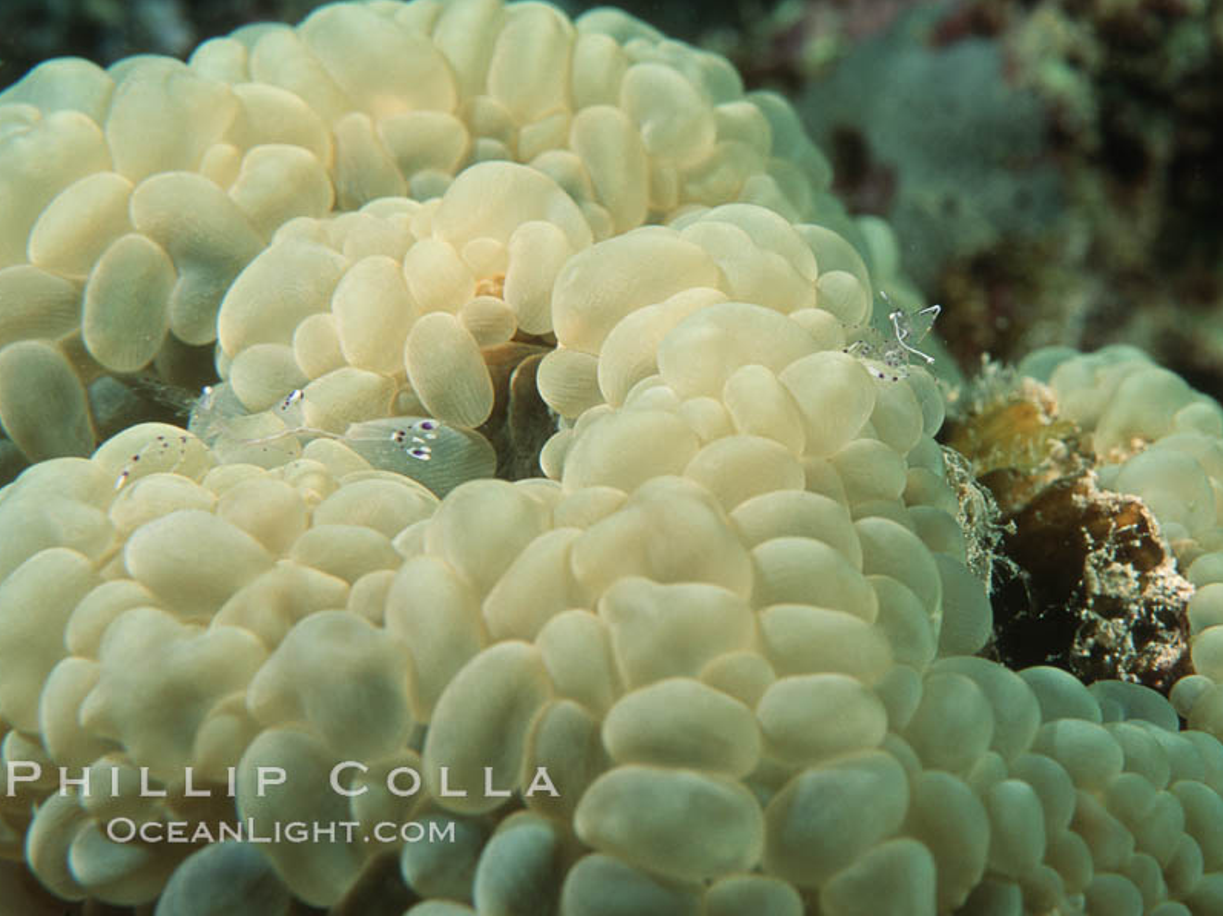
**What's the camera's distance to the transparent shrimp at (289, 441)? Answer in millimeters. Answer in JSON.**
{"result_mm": 100}

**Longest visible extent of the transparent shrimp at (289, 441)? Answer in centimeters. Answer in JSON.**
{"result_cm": 2.7}

